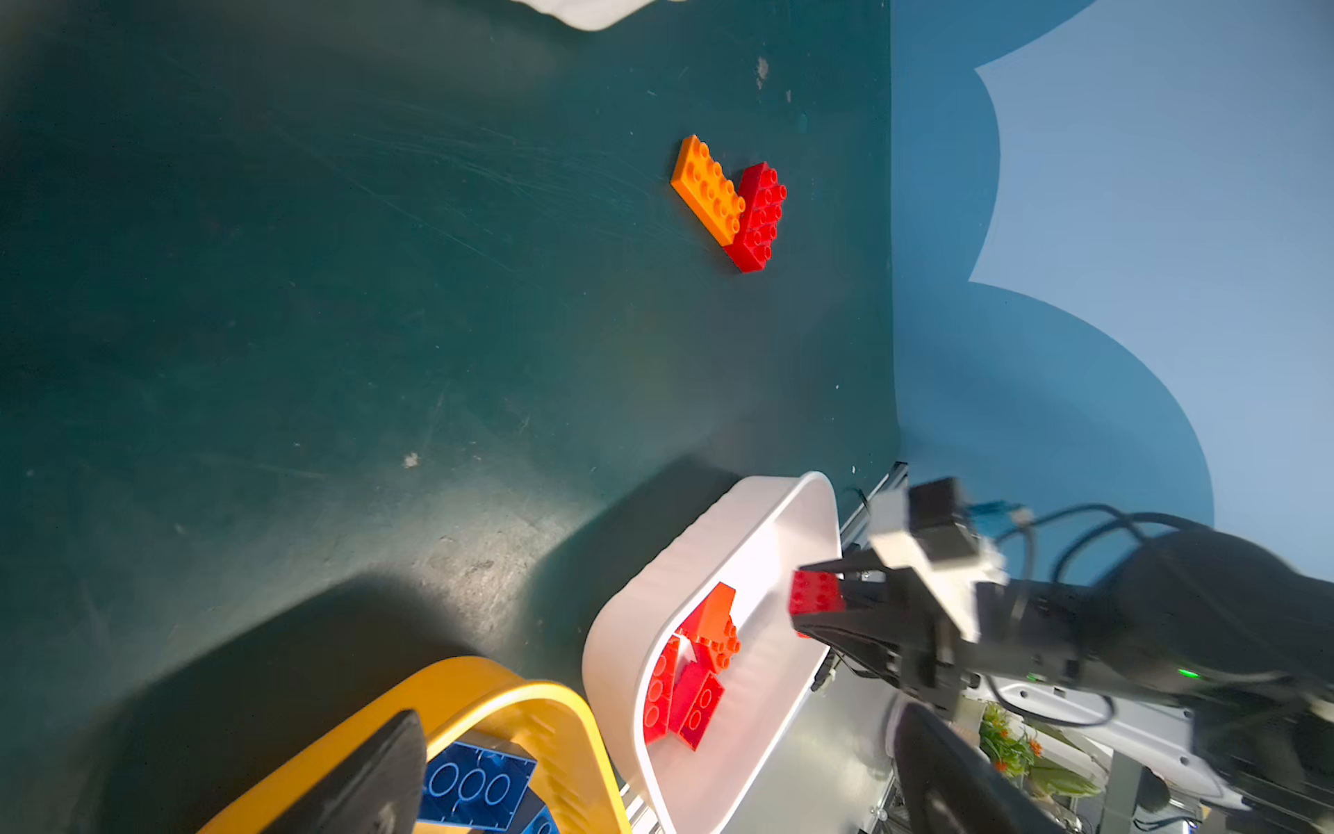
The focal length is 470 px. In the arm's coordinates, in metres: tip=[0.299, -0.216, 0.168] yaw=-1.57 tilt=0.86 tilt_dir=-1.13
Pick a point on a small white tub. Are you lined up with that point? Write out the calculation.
Small white tub: pixel (752, 531)
Going straight down, the gripper lands at: (390, 544)
Error right in the image: about 0.193 m
Error up in the image: about -0.026 m (measured in the arm's xy plane; from this camera angle, the point appears above the landing spot)
Image right, in the arm's axes = (cos(yaw), sin(yaw)) = (cos(-1.57), sin(-1.57)) = (0.001, -1.000)
Image up, in the arm's axes = (-sin(yaw), cos(yaw)) = (1.000, 0.001)
Move = error right * image right + error up * image up = 0.193 * (0.001, -1.000) + (-0.026) * (1.000, 0.001) = (-0.026, -0.193) m
New position = tip + move = (0.299, -0.216) + (-0.026, -0.193) = (0.273, -0.409) m
Distance to move = sqrt((-0.026)^2 + (-0.193)^2) = 0.195 m
Lined up (within 0.02 m)? 0.195 >= 0.02, so no
